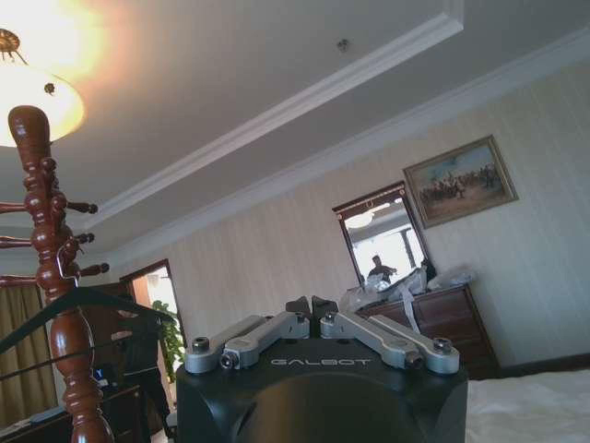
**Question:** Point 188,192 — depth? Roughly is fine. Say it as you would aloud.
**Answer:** three hundred seventy-seven centimetres

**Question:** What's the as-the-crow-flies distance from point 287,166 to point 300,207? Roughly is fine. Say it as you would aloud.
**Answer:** forty-six centimetres

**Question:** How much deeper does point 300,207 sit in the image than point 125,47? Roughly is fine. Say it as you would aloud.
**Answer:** two hundred three centimetres

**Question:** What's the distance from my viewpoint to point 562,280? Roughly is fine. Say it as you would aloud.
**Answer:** two hundred eighty-nine centimetres

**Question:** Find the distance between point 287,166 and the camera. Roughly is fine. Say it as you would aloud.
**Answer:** three hundred eighty-nine centimetres

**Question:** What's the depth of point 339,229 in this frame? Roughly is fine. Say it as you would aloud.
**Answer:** three hundred seventy-three centimetres

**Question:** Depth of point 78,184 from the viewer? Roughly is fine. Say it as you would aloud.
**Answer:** three hundred twenty-two centimetres

